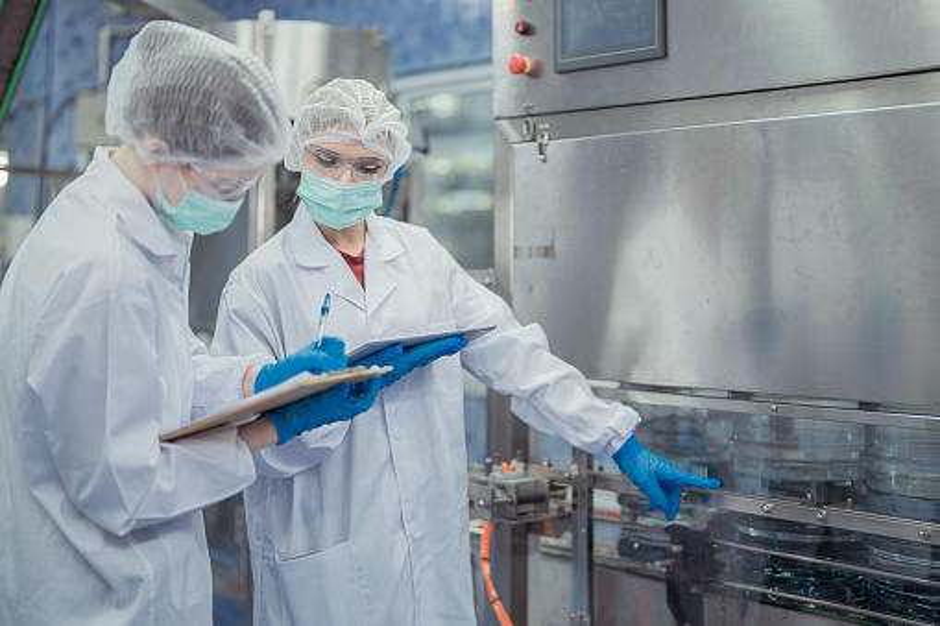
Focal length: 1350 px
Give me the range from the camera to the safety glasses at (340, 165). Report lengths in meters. 2.265 m.
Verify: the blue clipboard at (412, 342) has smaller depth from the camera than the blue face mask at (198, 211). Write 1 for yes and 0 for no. 0
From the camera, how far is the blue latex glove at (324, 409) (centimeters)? 192.5 cm.
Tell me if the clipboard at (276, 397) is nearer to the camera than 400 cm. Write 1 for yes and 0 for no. 1
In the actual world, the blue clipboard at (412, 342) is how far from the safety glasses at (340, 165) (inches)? 14.1 in.
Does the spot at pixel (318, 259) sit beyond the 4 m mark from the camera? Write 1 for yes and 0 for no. 0
